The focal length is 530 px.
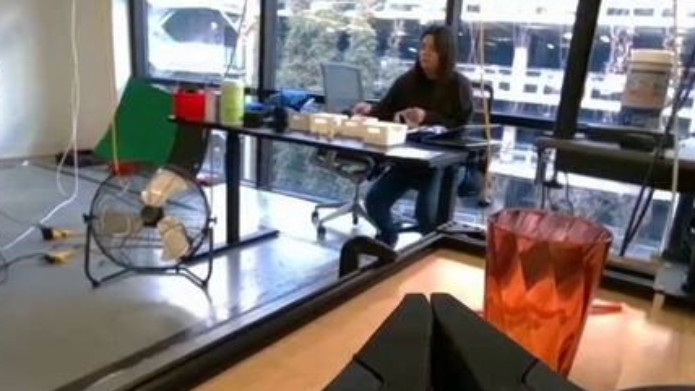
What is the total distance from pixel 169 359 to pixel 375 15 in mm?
3710

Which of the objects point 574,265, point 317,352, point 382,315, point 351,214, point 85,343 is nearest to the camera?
point 574,265

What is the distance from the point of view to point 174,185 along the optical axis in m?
2.866

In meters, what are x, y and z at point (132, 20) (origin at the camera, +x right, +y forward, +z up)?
(-2.001, 5.085, 1.629)

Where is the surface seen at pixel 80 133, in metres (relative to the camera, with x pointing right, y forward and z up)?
(-2.418, 4.902, 0.553)

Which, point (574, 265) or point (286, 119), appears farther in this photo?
point (286, 119)

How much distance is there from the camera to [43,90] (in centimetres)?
458.4

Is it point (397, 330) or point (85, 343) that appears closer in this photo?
point (397, 330)

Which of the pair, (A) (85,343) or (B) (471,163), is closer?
(A) (85,343)

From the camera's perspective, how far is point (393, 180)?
276.7cm

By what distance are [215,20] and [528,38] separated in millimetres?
2641

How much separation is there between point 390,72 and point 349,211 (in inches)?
41.33

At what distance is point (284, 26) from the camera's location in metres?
4.285

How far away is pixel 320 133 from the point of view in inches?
103.56

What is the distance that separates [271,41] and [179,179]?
1.904 meters

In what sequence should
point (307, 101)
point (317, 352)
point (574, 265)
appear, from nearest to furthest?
point (574, 265), point (317, 352), point (307, 101)

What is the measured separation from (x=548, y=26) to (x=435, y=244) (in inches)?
115.35

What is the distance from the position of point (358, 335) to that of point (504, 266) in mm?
210

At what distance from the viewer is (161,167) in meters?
2.907

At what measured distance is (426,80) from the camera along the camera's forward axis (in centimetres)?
286.4

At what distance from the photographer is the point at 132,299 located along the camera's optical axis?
99.20 inches

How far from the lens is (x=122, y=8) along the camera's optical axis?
4979 millimetres

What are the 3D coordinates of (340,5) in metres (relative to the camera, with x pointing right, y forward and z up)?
(-0.049, 3.989, 1.403)
